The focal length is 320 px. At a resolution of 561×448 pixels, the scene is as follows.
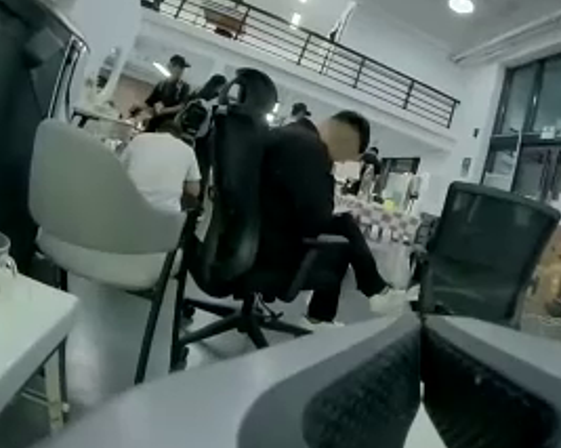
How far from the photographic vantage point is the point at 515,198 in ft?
3.13

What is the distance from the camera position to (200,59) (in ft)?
17.63

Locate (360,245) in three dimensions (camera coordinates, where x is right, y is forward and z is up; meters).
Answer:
(0.386, 1.576, -0.112)

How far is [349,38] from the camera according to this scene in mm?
5758

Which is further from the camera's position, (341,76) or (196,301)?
(341,76)

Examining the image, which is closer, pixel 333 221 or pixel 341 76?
pixel 333 221

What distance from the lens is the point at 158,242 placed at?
911mm

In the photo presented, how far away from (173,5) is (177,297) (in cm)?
615.8

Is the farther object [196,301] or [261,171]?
[196,301]

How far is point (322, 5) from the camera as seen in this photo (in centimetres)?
568.5

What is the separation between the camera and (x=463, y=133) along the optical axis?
18.213 ft

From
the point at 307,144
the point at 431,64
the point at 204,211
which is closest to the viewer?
the point at 307,144

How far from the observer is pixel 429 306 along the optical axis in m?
1.19

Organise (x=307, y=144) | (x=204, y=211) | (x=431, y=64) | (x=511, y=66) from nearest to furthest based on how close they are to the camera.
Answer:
(x=307, y=144) → (x=204, y=211) → (x=511, y=66) → (x=431, y=64)

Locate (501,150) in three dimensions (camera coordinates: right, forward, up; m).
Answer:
(4.054, 4.841, 1.309)

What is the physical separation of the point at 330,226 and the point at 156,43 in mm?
5510

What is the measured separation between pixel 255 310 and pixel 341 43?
5.95 meters

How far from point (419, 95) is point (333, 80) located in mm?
1981

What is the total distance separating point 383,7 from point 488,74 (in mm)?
2731

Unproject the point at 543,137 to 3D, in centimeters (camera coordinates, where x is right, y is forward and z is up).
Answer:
(421.7, 384.1, 132.8)

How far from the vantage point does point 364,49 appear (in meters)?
5.78

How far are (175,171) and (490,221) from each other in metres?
1.90

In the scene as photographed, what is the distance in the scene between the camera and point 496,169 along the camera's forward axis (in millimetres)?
4907
